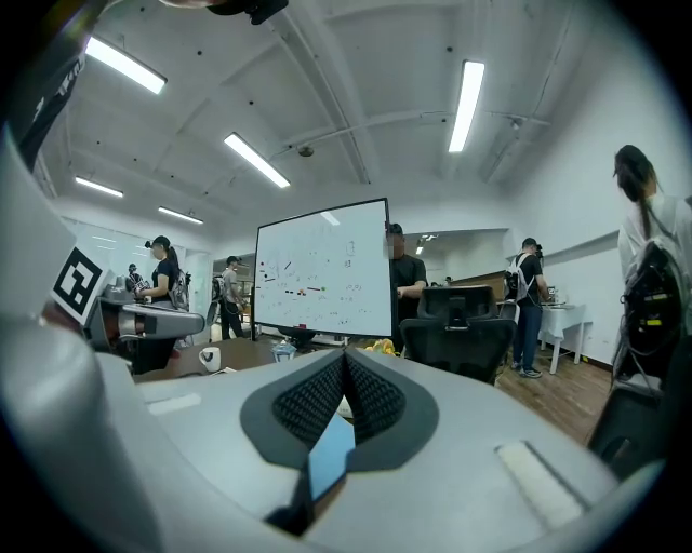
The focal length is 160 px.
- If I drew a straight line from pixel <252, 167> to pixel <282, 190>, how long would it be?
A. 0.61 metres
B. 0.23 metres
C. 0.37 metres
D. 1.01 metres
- D
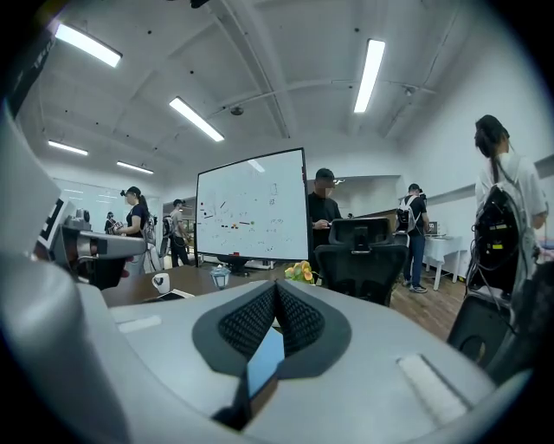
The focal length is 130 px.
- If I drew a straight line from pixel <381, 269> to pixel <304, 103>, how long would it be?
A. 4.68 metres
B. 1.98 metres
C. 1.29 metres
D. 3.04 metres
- D
